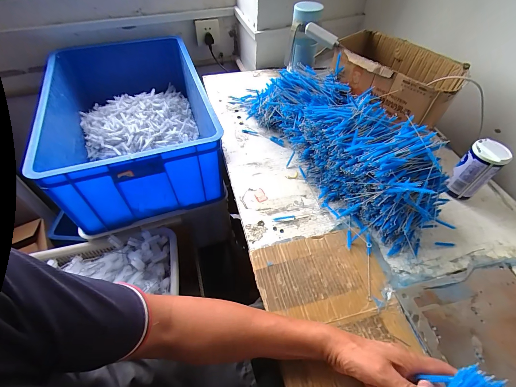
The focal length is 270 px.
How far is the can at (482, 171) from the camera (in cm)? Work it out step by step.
Opposite edges: (447, 193), (501, 143)
True span ≈ 15.6 cm
Span in the image = √((501 − 447)² + (193 − 143)²) = 74 px
Distance from the camera = focal length × true span ÷ span in the image = 270 × 15.6 ÷ 74 = 56.9 cm
